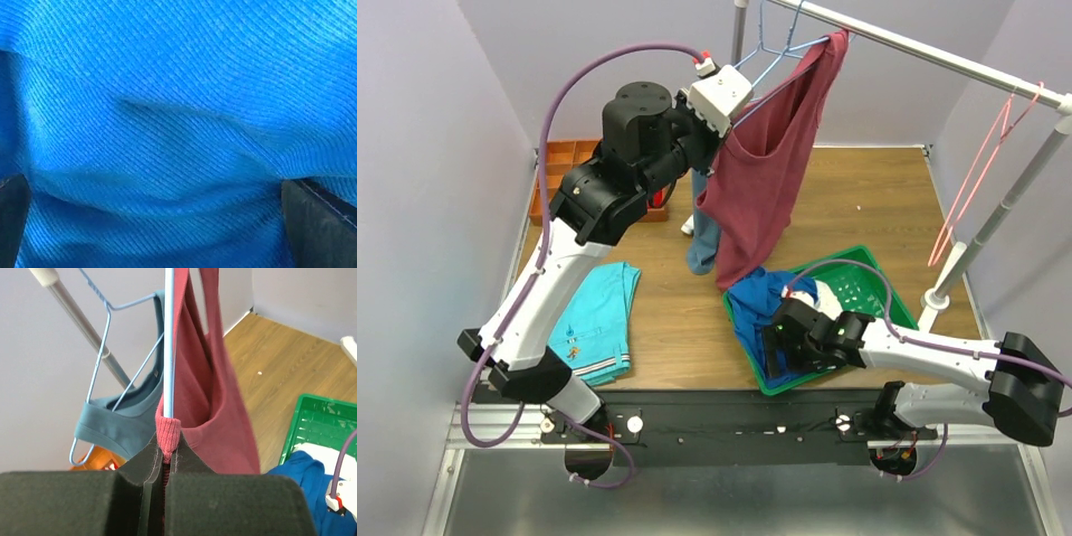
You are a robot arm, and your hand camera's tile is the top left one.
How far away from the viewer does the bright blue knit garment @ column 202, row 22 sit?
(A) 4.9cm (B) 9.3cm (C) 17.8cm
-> (B) 9.3cm
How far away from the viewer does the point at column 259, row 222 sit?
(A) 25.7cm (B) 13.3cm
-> (B) 13.3cm
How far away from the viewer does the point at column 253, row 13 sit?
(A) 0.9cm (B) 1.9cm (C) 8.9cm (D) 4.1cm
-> (C) 8.9cm
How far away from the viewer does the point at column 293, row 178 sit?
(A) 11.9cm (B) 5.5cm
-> (A) 11.9cm
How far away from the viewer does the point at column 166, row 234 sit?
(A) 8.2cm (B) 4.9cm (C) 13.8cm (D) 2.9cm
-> (C) 13.8cm
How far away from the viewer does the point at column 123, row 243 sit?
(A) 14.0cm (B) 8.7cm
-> (A) 14.0cm
